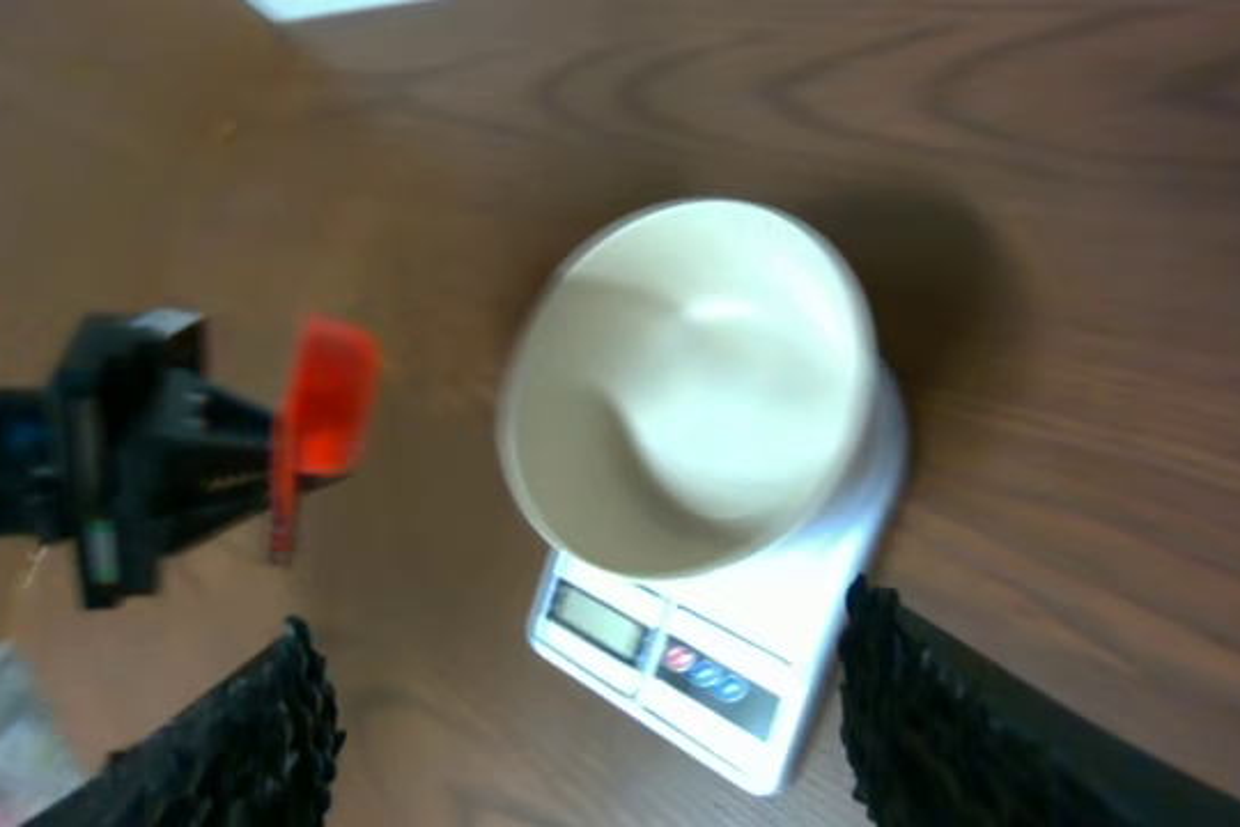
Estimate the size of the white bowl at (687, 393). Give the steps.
Real span ≈ 16.3 cm
Opposite edges: (603, 566), (779, 212)
Span in the image = sqrt((779 - 603)^2 + (566 - 212)^2) = 395 px
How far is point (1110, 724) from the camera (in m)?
0.277
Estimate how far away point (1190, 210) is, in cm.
30.8
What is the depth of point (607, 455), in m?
0.375
